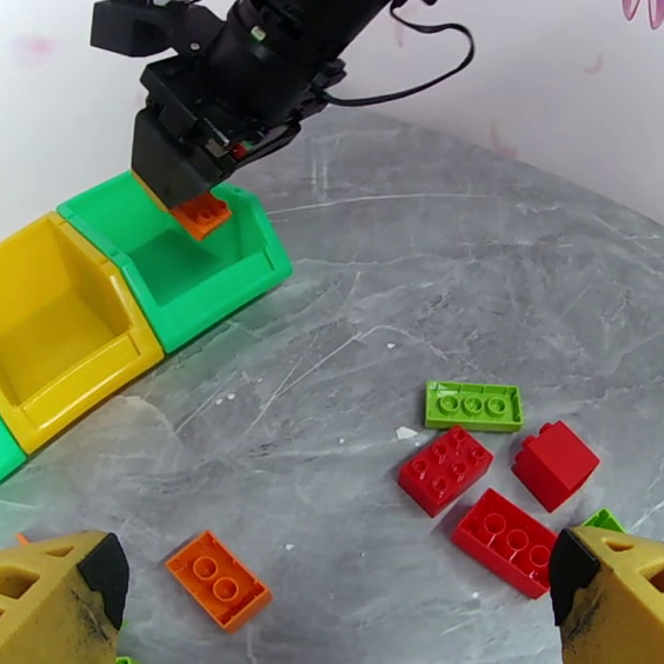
If the frame were rotated by one half-turn, where would the orange lego at (x=221, y=585) sit relative to the red block at (x=453, y=460), left or right?
right

To touch the orange lego at (x=221, y=585) and then the red block at (x=453, y=460), should the gripper travel to the left or right?
right

